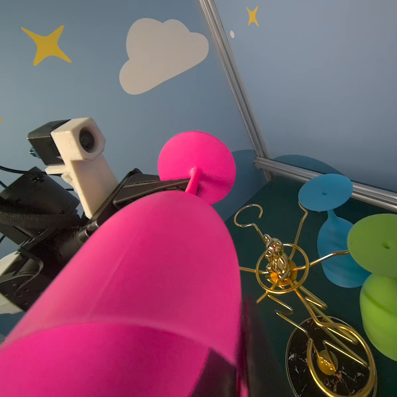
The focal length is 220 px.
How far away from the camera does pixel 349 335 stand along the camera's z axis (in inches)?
15.76

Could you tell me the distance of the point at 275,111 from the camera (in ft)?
2.349

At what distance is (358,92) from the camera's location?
1.449ft

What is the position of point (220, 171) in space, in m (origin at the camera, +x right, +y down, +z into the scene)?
(0.024, -0.025, 0.219)

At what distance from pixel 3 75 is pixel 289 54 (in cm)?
69.9

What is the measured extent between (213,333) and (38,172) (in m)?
0.278

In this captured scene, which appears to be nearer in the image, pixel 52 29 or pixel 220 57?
pixel 52 29

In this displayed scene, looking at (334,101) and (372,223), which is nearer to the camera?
(372,223)

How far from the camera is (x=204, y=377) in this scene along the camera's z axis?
64 mm

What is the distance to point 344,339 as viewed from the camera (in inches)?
15.87

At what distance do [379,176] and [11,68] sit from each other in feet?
3.094

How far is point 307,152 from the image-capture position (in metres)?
0.701

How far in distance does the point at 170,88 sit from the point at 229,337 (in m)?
0.763

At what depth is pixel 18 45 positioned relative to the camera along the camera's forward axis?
0.579 m

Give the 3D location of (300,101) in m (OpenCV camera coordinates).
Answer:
(0.301, -0.267, 0.599)

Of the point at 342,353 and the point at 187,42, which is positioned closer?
the point at 342,353

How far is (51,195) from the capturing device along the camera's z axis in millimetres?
272
